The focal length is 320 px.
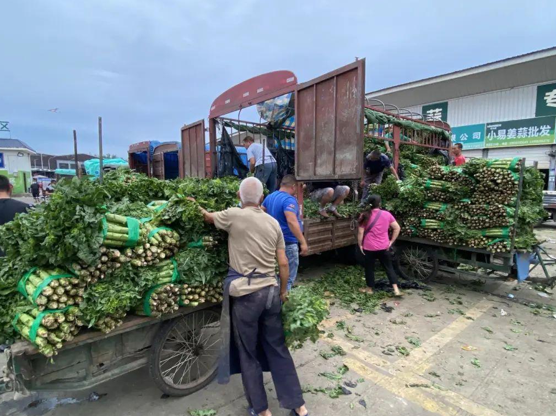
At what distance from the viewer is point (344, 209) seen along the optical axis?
7.13 metres

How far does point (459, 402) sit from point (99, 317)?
10.9 ft

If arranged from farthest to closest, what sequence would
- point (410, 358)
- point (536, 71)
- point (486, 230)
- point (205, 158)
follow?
point (536, 71) → point (205, 158) → point (486, 230) → point (410, 358)

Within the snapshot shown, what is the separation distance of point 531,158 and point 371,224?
15.4 meters

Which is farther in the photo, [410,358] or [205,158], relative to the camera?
[205,158]

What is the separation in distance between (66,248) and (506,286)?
745cm

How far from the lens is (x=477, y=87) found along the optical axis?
1730 centimetres

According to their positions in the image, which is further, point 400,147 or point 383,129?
point 400,147

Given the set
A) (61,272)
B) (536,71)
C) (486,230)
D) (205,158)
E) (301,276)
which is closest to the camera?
(61,272)

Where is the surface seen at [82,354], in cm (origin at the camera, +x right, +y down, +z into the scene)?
(-158, 118, 252)

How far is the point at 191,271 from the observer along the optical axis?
2.90 metres

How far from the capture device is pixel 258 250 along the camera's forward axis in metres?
2.70

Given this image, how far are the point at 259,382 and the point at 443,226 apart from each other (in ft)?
15.7

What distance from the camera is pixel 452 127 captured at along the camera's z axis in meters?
18.7

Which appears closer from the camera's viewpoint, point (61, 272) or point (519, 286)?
point (61, 272)

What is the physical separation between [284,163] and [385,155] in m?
2.66

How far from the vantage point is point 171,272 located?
2758 mm

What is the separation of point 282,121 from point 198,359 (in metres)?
6.21

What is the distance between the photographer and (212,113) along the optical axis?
783cm

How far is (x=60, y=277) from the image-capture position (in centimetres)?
224

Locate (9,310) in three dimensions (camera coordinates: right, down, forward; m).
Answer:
(-2.08, 0.80, 2.42)

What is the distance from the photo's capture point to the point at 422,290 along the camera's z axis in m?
6.14

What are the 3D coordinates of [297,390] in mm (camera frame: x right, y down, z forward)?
(167, 1593, 2725)
